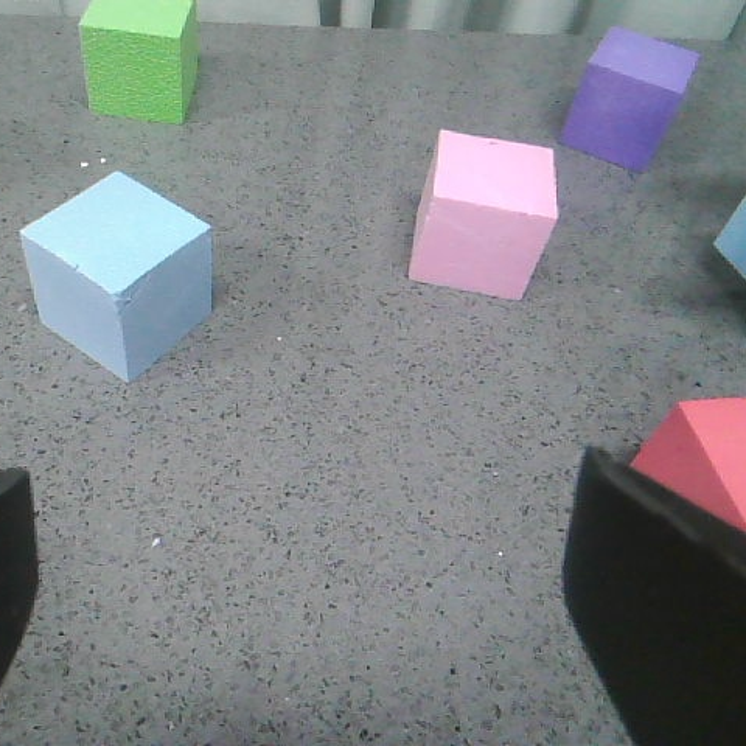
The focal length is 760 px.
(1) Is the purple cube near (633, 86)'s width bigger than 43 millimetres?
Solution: Yes.
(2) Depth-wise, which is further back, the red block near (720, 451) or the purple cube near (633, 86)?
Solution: purple cube
